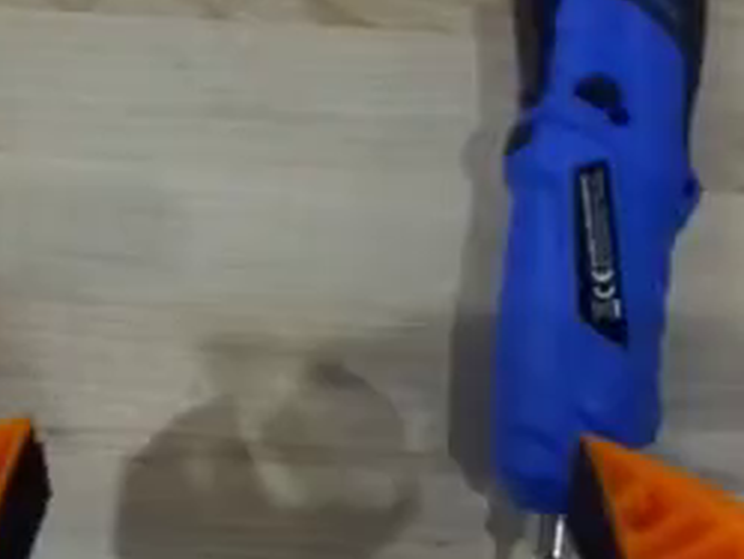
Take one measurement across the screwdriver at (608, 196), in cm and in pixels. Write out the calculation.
Real span: about 5.5 cm
Edges: (507, 192), (698, 200)
Span in the image = sqrt((698 - 507)^2 + (200 - 192)^2) = 191 px
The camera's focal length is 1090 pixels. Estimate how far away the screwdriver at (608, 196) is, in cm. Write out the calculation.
Depth = focal length * real span / span in the image = 1090 * 5.5 / 191 = 31.4 cm
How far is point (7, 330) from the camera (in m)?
0.343
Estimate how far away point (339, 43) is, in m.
0.345
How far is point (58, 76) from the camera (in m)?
0.346
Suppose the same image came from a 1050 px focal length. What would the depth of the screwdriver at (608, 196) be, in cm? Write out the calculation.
Depth = focal length * real span / span in the image = 1050 * 5.5 / 191 = 30.2 cm
